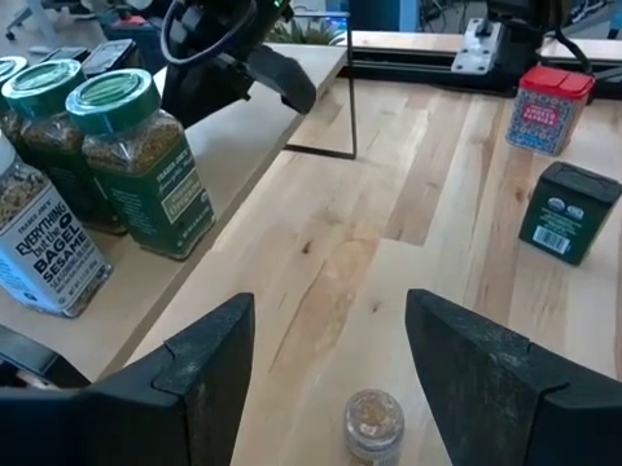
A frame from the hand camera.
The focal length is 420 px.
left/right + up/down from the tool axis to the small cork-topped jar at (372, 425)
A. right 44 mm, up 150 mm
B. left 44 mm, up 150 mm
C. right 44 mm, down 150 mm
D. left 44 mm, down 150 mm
C
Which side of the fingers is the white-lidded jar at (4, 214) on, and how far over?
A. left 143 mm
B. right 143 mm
A
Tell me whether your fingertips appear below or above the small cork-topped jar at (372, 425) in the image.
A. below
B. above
B
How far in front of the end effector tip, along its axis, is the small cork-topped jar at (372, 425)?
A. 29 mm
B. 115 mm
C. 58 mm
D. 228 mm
B
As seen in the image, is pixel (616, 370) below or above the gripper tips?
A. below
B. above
A
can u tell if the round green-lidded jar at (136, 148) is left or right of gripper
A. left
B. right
A
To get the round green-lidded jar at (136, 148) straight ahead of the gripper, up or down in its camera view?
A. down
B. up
B
